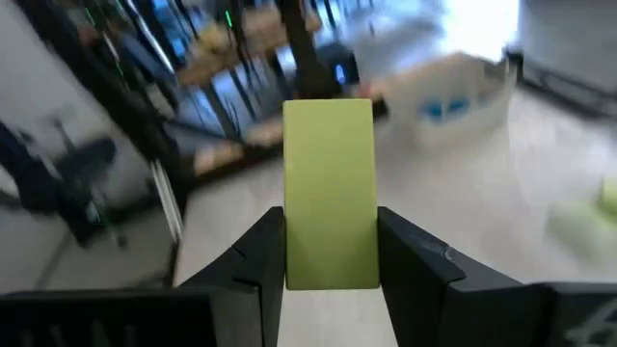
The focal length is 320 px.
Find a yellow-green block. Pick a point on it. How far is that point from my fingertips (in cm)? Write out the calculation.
Where the fingertips would meet: pixel (336, 226), depth: about 10.9 cm
Yellow-green block: pixel (331, 192), depth: about 10.0 cm
Forward = object depth - fingertip depth = 10.0 - 10.9 = -0.9 cm
Right of the fingertips: about -0.3 cm
Down from the fingertips: about -1.2 cm
Total distance = sqrt(forward^2 + right^2 + down^2) = sqrt((-0.9)^2 + (-0.3)^2 + (-1.2)^2) = 1.5 cm
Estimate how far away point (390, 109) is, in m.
0.643
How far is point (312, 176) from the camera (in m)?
0.101
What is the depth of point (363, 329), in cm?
35.3
